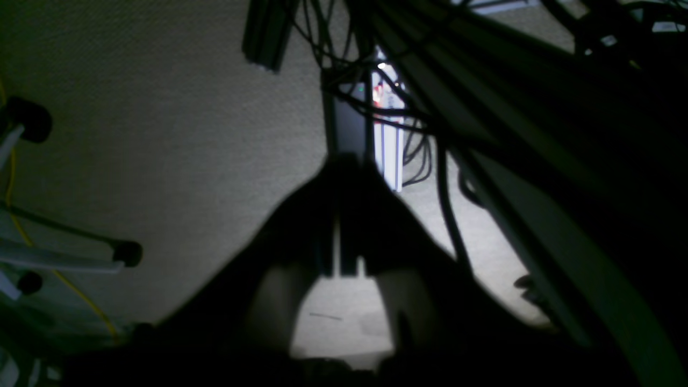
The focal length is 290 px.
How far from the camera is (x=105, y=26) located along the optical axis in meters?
0.492

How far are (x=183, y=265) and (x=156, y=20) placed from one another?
649mm

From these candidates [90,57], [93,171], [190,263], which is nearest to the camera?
[90,57]

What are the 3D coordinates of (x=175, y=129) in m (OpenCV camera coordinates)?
(-0.364, -0.141, 0.608)

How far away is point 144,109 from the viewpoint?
580 millimetres

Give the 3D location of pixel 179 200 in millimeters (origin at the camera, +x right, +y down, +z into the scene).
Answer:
(-422, 10, 720)

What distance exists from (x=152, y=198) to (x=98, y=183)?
11.8 cm

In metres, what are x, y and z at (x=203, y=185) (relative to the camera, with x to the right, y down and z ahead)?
(-0.349, -0.027, 0.696)

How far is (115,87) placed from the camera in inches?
21.72

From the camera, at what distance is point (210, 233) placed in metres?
0.791

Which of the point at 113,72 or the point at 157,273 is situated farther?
the point at 157,273

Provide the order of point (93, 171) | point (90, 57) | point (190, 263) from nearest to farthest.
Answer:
1. point (90, 57)
2. point (93, 171)
3. point (190, 263)

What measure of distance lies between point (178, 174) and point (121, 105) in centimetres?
17.5

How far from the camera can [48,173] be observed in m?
0.653

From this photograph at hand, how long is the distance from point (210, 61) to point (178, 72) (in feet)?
0.217

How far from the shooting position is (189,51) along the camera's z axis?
0.522 m

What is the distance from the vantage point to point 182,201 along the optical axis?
2.373ft

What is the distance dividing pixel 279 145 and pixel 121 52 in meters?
0.320

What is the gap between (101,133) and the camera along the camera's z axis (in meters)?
0.604

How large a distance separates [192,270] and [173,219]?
0.205m

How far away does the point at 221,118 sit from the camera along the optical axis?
0.600 metres

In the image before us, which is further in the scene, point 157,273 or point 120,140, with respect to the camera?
point 157,273
